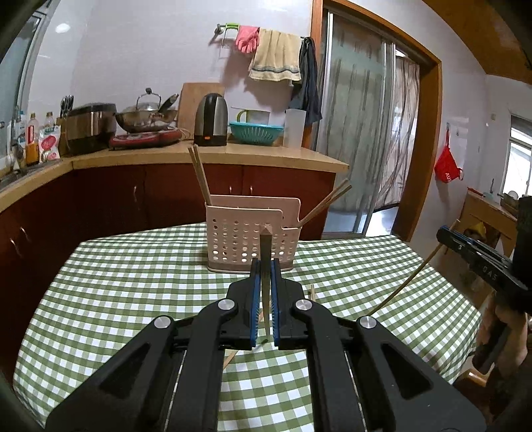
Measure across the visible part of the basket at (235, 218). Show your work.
True size ≈ 17.7 cm
Opposite edges: (206, 233), (299, 235)
Apparent size = √((299 − 206)² + (235 − 233)²) = 93 px
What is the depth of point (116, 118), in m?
0.657
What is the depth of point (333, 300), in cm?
35.9
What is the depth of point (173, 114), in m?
0.816
